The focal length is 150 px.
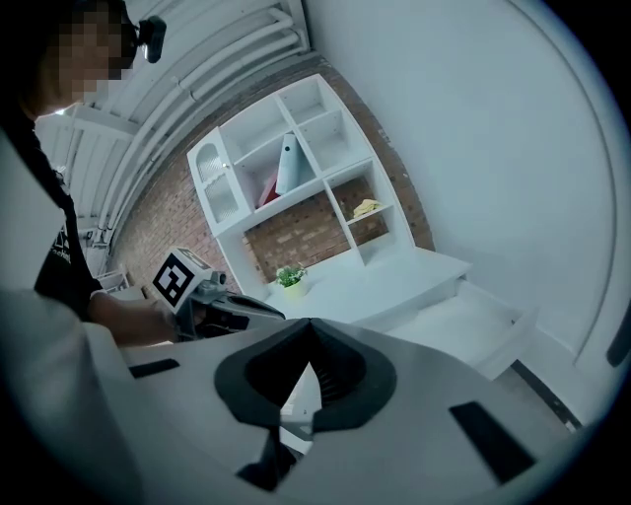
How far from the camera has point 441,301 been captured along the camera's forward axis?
1.300ft

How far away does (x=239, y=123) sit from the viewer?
74.6cm

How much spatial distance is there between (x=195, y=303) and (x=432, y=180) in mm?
1095

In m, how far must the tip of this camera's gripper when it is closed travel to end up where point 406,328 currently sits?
0.48

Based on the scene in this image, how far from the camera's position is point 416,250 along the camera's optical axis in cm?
63.9

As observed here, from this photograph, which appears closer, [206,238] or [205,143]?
[205,143]

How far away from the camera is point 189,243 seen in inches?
47.13

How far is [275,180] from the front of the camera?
2.522 feet

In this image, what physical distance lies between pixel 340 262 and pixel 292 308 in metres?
0.43

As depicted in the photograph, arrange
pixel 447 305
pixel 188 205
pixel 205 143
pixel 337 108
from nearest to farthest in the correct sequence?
pixel 447 305 → pixel 337 108 → pixel 205 143 → pixel 188 205

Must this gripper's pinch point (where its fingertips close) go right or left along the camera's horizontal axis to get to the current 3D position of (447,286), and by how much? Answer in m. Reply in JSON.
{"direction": "right", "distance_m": 0.436}

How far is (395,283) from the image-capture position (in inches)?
18.95

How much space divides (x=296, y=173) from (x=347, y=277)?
0.65m

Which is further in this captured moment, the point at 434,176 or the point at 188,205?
the point at 188,205

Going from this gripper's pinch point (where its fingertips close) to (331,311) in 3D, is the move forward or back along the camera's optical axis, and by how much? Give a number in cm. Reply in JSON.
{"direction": "forward", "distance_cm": 40.2}

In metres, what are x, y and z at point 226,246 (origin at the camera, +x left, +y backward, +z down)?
(0.533, -0.849, -0.007)

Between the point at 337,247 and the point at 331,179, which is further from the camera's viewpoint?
the point at 337,247

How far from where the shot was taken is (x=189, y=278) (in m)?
0.15

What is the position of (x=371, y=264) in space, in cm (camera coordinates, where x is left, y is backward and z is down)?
(-30.3, -73.5, 9.0)

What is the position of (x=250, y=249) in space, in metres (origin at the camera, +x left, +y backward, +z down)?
(0.482, -1.119, 0.014)

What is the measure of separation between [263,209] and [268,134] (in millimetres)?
638

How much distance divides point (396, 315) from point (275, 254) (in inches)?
35.21

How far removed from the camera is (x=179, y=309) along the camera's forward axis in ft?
0.45

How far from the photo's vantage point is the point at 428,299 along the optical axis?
39.2cm

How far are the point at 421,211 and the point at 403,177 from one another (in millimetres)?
281

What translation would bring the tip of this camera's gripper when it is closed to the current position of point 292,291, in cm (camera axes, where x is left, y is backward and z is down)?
(9.9, -65.8, 18.0)

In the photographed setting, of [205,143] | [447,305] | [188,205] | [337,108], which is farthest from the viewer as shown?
[188,205]
